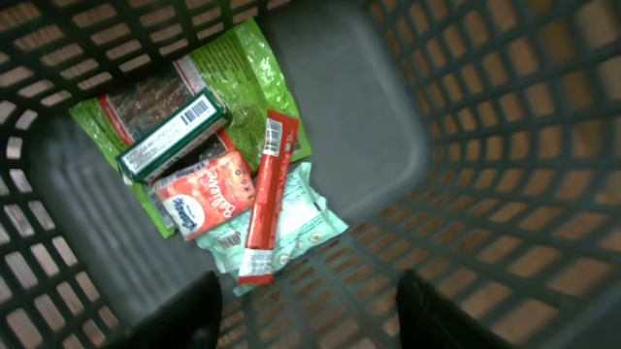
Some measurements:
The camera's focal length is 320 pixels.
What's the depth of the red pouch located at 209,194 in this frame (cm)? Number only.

26.1

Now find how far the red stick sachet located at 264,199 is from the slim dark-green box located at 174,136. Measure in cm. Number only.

8.9

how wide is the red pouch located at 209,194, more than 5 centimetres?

Yep.

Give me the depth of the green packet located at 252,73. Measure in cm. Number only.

29.7

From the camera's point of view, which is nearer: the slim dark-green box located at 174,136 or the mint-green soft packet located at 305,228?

slim dark-green box

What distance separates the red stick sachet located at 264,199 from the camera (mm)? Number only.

275

